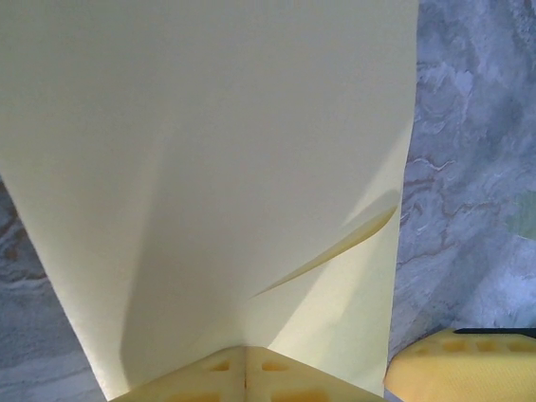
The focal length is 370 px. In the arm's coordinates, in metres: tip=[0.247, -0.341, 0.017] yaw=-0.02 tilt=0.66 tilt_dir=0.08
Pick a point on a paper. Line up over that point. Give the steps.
Paper: at (189, 151)
Going straight down, the gripper lands at: (237, 363)
Offset right in the picture ≈ -0.011 m
Offset up in the picture ≈ 0.055 m
Picture right, in the arm's axes = (cos(yaw), sin(yaw)) = (cos(-0.02), sin(-0.02)) = (1.000, -0.020)
Picture up, in the arm's axes = (-sin(yaw), cos(yaw)) = (0.020, 1.000)
Move = offset right · picture right + offset up · picture up = -0.011 · (1.000, -0.020) + 0.055 · (0.020, 1.000) = (-0.010, 0.055) m
Goal = tip + move = (0.247, -0.341) + (-0.010, 0.055) = (0.237, -0.286) m
Length of the move = √((-0.010)² + 0.055²) = 0.056 m
Already lined up (within 0.02 m)? 0.056 ≥ 0.02, so no
